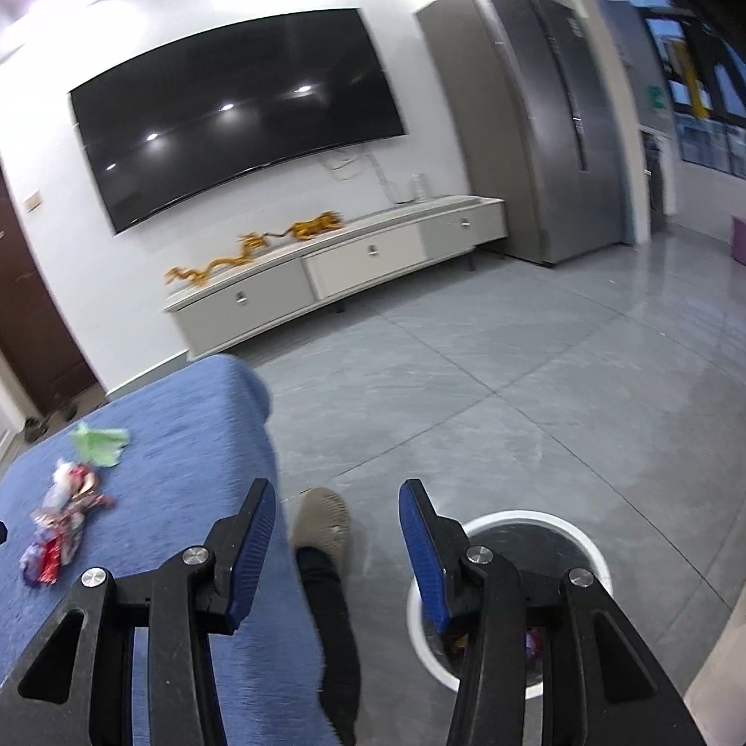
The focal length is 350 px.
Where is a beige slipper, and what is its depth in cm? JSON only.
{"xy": [321, 527], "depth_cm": 67.7}
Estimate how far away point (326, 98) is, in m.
1.269
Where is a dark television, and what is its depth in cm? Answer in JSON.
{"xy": [197, 112], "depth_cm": 112.1}
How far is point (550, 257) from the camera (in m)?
1.552
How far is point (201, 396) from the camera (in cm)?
44.9
